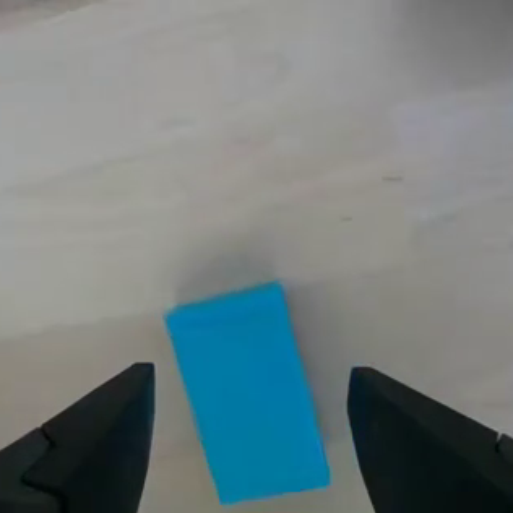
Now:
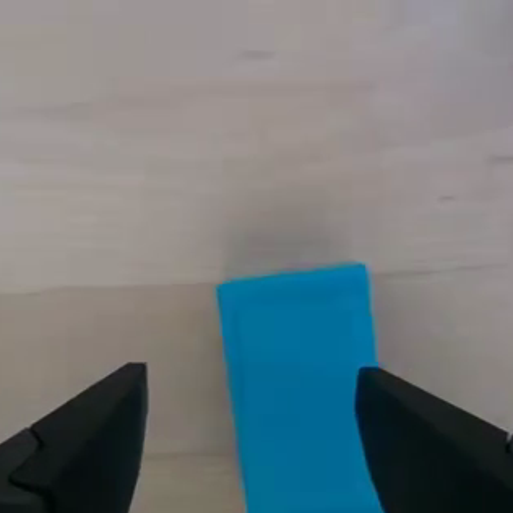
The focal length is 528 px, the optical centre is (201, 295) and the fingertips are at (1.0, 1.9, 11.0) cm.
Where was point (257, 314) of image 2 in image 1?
[201, 332]
